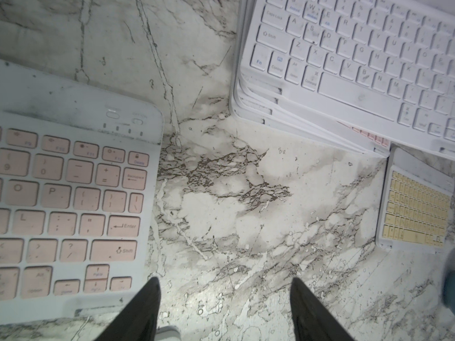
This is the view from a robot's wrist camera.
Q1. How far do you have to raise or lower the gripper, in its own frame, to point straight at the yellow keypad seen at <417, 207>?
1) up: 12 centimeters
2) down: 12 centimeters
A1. 2)

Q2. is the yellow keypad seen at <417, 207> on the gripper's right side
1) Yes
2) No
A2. 1)

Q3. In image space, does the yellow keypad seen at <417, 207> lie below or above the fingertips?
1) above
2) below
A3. 1)

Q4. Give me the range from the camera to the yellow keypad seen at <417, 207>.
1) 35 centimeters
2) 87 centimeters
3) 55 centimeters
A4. 1)

